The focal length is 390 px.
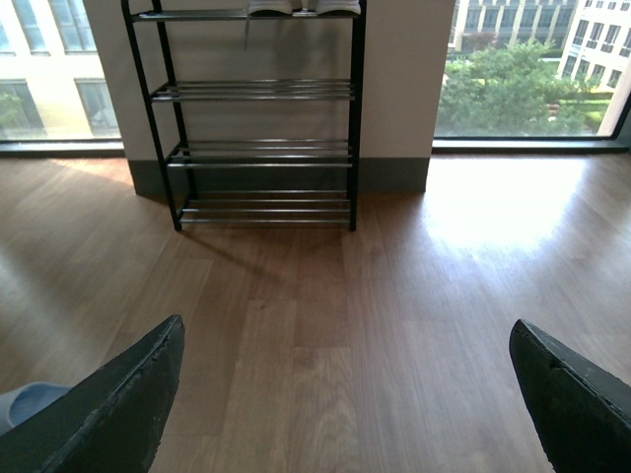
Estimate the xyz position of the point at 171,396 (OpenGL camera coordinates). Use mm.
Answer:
(-33, -36, -89)

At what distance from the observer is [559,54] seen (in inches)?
52.76

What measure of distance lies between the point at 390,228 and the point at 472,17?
800 millimetres

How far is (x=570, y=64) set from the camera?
135.4 centimetres

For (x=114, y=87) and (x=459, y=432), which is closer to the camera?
(x=459, y=432)

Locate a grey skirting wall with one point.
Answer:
[394, 172]

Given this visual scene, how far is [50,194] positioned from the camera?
1.274 m

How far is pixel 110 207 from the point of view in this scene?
1193 millimetres

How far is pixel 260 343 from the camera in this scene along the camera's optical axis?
0.740 meters

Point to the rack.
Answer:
[260,117]

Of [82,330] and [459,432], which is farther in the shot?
[82,330]

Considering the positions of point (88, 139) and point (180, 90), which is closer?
point (180, 90)

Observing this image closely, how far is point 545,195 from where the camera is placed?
120.2cm

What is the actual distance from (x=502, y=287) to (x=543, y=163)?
797mm

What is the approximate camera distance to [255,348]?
730mm

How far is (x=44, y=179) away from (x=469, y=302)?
143.5 cm

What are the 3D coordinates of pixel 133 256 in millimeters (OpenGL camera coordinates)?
(-453, -38, -973)

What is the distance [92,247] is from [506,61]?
1.442m

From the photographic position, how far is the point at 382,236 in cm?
103.5
